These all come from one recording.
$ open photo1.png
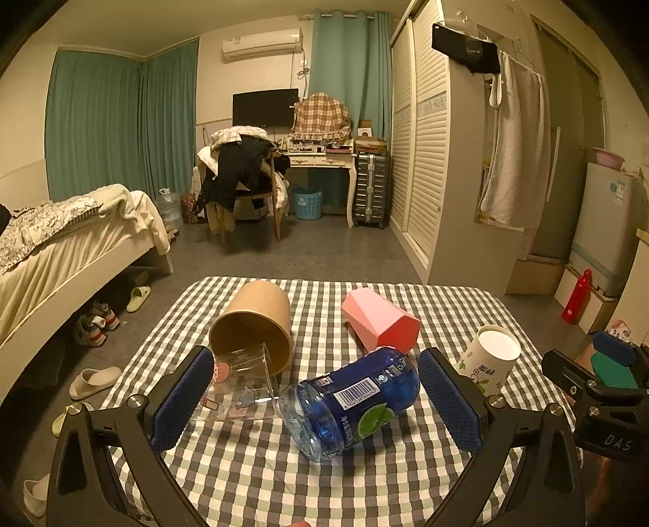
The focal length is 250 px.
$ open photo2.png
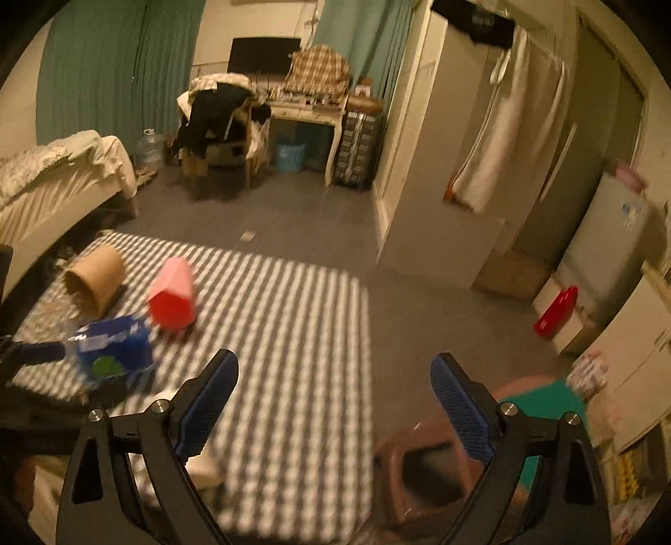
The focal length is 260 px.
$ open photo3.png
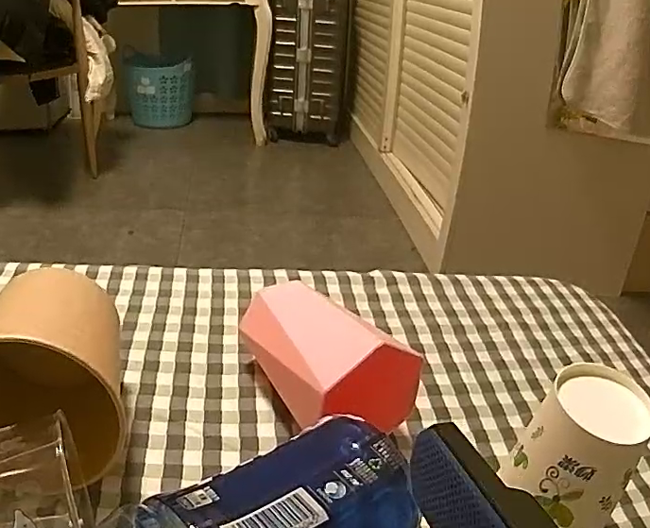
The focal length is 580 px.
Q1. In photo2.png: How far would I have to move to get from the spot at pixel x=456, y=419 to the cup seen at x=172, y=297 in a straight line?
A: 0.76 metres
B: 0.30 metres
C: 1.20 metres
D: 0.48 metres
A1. B: 0.30 metres

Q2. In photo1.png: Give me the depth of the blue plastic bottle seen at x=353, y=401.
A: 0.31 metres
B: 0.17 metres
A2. B: 0.17 metres

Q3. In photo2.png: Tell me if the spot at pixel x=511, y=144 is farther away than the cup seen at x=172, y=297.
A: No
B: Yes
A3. B: Yes

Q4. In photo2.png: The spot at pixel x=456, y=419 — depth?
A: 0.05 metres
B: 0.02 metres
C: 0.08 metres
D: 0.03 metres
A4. C: 0.08 metres

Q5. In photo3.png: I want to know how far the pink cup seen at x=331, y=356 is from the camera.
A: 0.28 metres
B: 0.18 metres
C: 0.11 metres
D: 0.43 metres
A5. A: 0.28 metres

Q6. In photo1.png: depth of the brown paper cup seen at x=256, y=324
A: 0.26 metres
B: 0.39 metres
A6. A: 0.26 metres

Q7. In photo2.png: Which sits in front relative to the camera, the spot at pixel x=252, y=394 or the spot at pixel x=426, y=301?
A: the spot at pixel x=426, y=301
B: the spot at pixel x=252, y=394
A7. B: the spot at pixel x=252, y=394

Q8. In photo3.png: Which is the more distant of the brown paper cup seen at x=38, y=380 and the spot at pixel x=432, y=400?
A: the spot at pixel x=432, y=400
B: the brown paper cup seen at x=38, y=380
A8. A: the spot at pixel x=432, y=400

